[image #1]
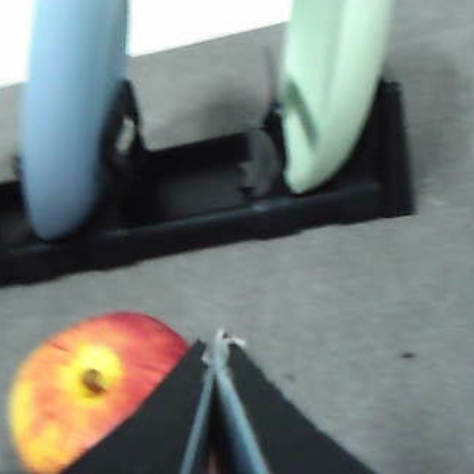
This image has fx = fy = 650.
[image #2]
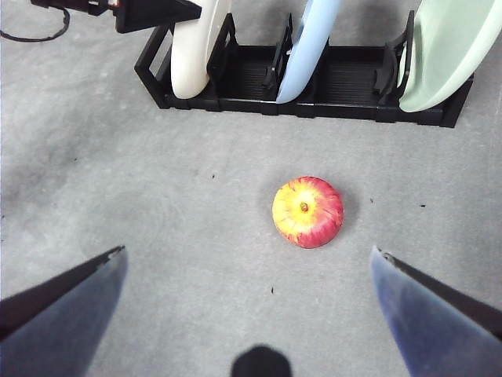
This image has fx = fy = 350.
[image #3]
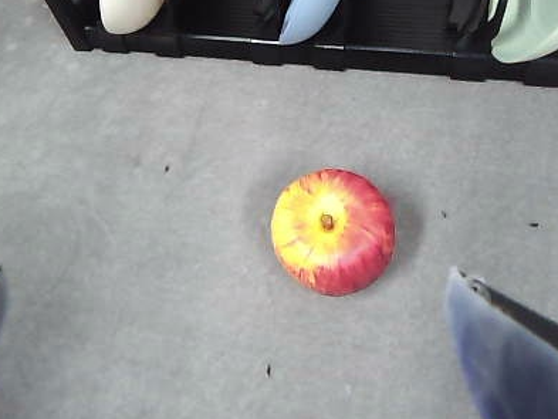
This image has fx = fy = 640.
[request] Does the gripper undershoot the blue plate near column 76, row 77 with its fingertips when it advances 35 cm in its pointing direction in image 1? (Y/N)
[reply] N
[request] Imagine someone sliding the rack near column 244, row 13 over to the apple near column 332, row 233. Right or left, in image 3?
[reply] right
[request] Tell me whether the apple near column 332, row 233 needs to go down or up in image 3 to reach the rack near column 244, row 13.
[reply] up
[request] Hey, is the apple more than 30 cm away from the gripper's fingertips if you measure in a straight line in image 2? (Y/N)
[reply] N
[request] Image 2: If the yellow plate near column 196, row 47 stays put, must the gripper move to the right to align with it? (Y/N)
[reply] N
